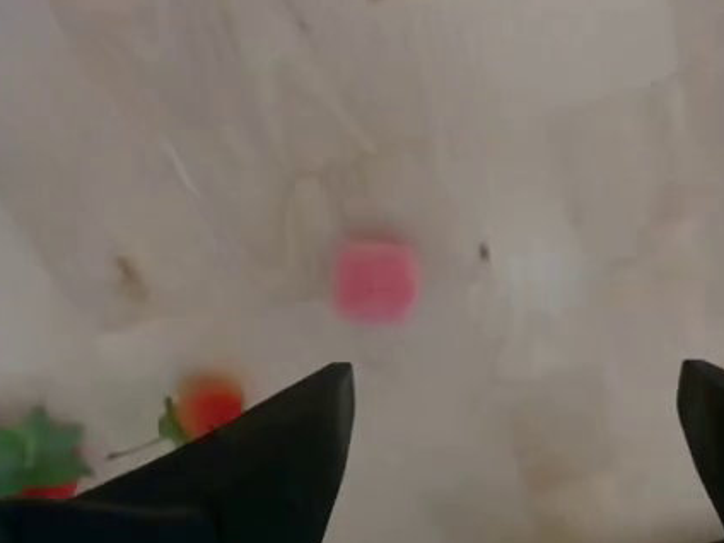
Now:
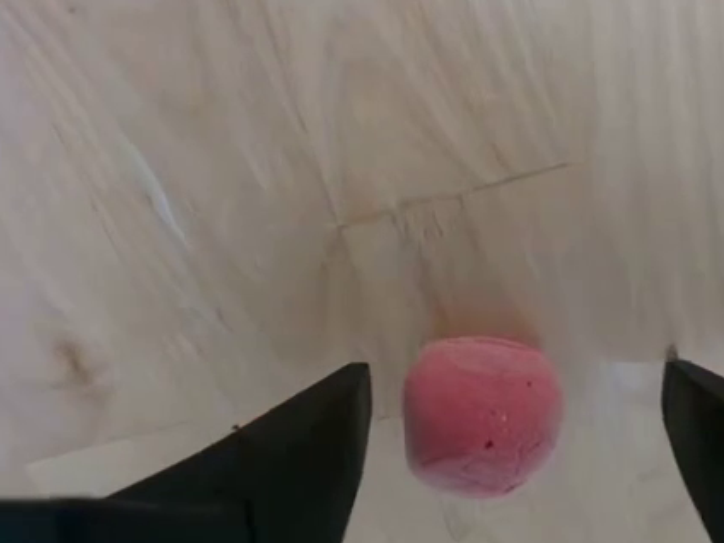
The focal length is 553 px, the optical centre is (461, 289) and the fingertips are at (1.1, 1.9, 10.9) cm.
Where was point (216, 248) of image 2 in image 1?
[217, 197]
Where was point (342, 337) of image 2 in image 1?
[295, 246]
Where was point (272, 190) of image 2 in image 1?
[250, 160]
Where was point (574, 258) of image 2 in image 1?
[424, 195]
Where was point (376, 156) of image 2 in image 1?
[310, 139]
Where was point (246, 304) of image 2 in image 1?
[236, 230]
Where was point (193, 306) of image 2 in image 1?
[202, 232]
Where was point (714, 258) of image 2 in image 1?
[502, 192]
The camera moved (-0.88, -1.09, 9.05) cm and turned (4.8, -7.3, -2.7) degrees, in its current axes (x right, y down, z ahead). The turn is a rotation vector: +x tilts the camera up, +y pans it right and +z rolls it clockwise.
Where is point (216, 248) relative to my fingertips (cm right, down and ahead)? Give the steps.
Same point in image 1: (217, 197)
Lens distortion: small
Without the rotation = (217, 197) rotated by (-4.8, 7.3, 2.7) degrees = (302, 238)
Parallax in x = 302 − 216 = 86 px
Pixels from centre = 302 − 461 = -159 px
Depth = (focal length × move right − pixels from centre × move ahead) ÷ parallax = (553 × (-0.88) − (-159) × 9.05) ÷ 86 = (-486.64 − (-1438.95)) ÷ 86 = 952.31 ÷ 86 = 11.1 cm
Right of the camera = (x − centre x) × depth ÷ focal length = (216 − 461) × 11.1 ÷ 553 = -4.9 cm
Down from the camera = (y − centre y) × depth ÷ focal length = (248 − 289) × 11.1 ÷ 553 = -0.8 cm
From the fingertips = (right, down, depth) − fingertips = (-4.9, -0.8, 11.1) − (1.1, 1.9, 10.9) = (-6.0, -2.7, 0.2) cm
Would the fingertips close on that exact spot? no
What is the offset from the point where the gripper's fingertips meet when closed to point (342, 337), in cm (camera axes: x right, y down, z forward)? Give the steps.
Same point in image 1: (295, 246)
Lens distortion: small
Without the rotation = (295, 246) rotated by (-4.8, 7.3, 2.7) degrees = (371, 287)
Parallax in y = 287 − 337 = -50 px
Pixels from centre = 287 − 289 = -2 px
Depth = (focal length × move down − pixels from centre × move ahead) ÷ parallax = (553 × (-1.09) − (-2) × 9.05) ÷ (-50) = (-602.77 − (-18.1)) ÷ (-50) = -584.67 ÷ (-50) = 11.7 cm
Right of the camera = (x − centre x) × depth ÷ focal length = (342 − 461) × 11.7 ÷ 553 = -2.5 cm
Down from the camera = (y − centre y) × depth ÷ focal length = (337 − 289) × 11.7 ÷ 553 = 1.0 cm
From the fingertips = (right, down, depth) − fingertips = (-2.5, 1.0, 11.7) − (1.1, 1.9, 10.9) = (-3.6, -0.9, 0.8) cm
Would the fingertips close on that exact spot? maybe
